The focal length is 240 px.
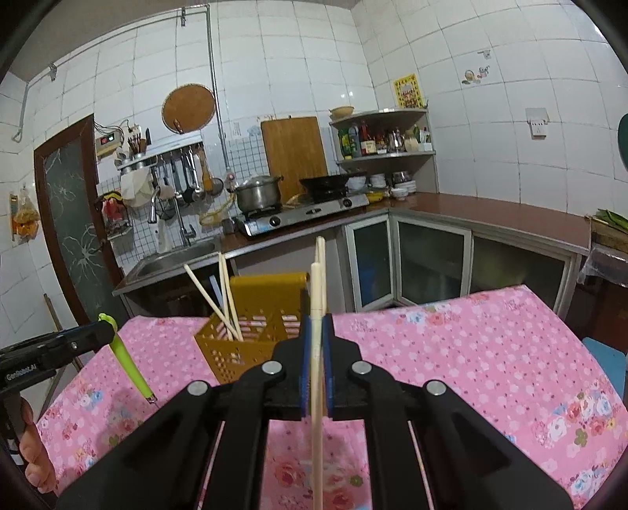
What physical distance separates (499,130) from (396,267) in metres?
1.10

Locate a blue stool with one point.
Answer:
[606,360]

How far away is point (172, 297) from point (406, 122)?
75.03 inches

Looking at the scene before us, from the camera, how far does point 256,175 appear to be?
1.53 meters

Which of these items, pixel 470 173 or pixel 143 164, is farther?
pixel 470 173

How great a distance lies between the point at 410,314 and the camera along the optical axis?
0.42 meters

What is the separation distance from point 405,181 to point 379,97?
833 mm

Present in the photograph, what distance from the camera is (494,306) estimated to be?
371 mm

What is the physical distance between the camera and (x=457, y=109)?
1.15 meters

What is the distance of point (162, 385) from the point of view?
31.8cm

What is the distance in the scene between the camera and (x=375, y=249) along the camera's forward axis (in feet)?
4.54

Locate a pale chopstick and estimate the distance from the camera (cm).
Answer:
[317,353], 10.3 cm

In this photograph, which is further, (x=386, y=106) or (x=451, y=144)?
(x=386, y=106)

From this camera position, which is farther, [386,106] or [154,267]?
[386,106]

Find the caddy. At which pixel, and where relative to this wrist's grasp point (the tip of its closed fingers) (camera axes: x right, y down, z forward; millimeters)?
(223, 348), offset (-104, 66, 116)

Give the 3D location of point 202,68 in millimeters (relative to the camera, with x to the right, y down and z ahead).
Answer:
(-774, -1304, 1148)

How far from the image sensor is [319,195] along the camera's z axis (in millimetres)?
1400

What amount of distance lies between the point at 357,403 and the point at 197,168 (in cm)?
155.7

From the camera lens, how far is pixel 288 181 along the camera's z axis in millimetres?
1609

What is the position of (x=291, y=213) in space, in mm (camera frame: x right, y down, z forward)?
(-114, -219, 1181)
